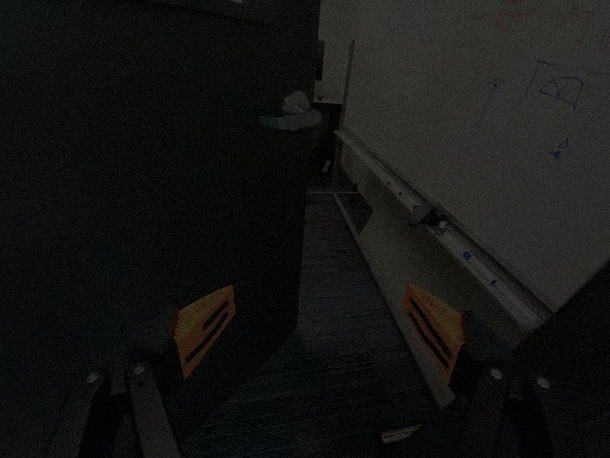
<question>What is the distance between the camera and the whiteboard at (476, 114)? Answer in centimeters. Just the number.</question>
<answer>67.8</answer>
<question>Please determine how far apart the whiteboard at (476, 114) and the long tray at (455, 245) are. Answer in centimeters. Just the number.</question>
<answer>40.3</answer>
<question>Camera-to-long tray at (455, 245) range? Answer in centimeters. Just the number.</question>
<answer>72.5</answer>
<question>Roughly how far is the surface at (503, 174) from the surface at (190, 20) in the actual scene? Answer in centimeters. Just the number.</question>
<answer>77.2</answer>
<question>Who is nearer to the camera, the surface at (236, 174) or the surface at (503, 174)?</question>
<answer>surface at (236, 174)</answer>
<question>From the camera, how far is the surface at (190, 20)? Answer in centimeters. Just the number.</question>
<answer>33.8</answer>
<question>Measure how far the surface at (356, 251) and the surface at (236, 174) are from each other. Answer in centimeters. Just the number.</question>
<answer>133.5</answer>
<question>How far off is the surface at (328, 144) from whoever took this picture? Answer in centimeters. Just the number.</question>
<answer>295.6</answer>
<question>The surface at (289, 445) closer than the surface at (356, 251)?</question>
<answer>yes</answer>
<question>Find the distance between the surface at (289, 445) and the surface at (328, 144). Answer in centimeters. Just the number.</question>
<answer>294.2</answer>
